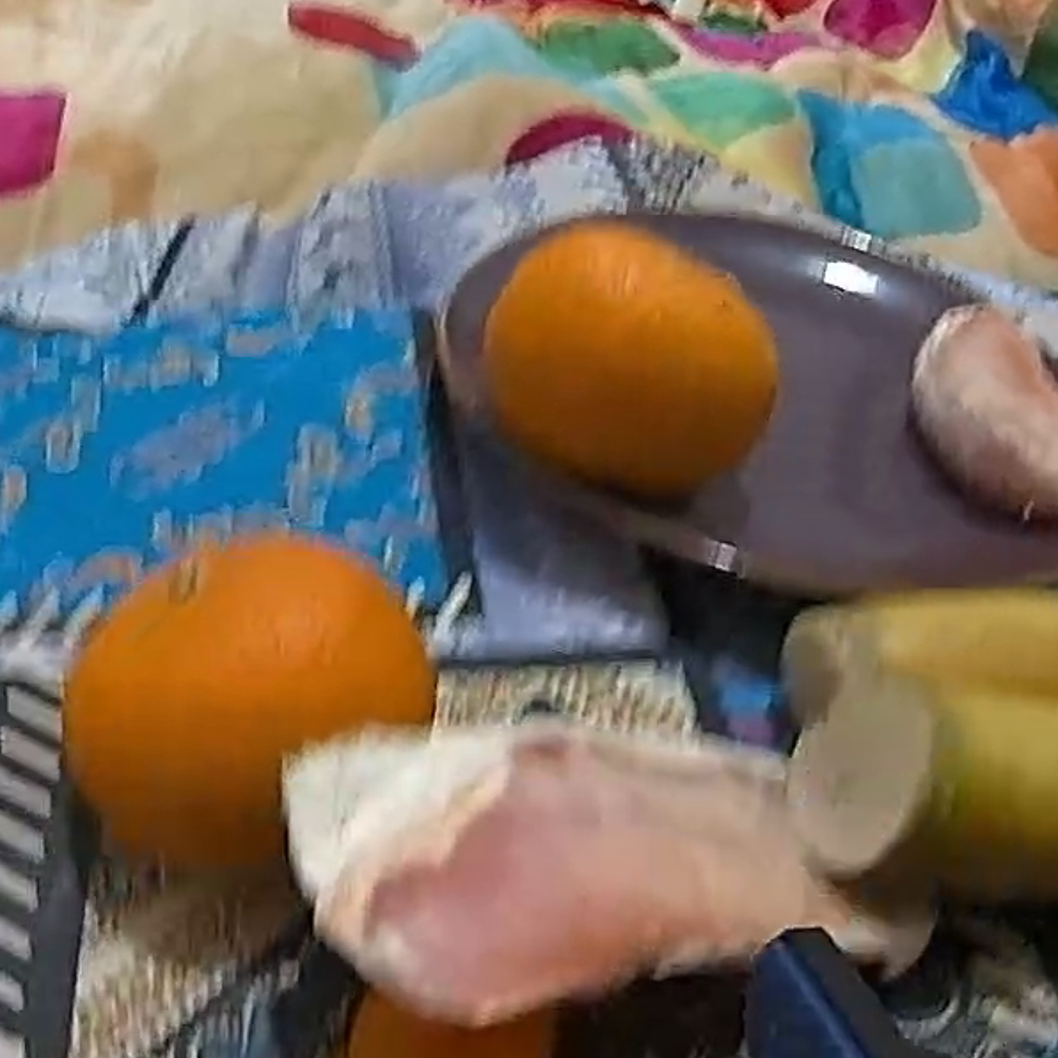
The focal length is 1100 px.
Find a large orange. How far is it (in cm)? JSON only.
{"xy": [263, 647], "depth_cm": 16.7}
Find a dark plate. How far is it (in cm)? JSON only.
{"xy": [835, 501], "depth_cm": 25.5}
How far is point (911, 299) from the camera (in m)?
0.314
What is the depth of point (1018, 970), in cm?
17.0
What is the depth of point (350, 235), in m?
0.433
